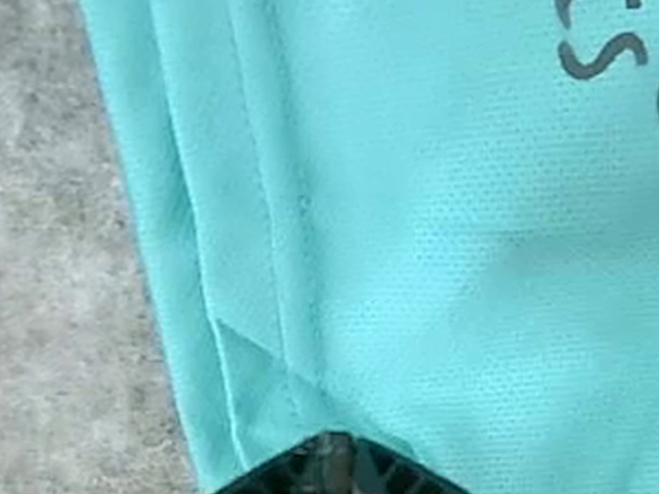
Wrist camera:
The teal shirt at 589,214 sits 16.2 cm from the camera.
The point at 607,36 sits 15.1 cm from the camera.
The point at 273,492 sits 11.9 cm from the camera.
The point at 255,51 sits 15.6 cm from the camera.
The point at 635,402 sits 17.1 cm from the camera.
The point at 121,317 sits 17.5 cm from the camera.
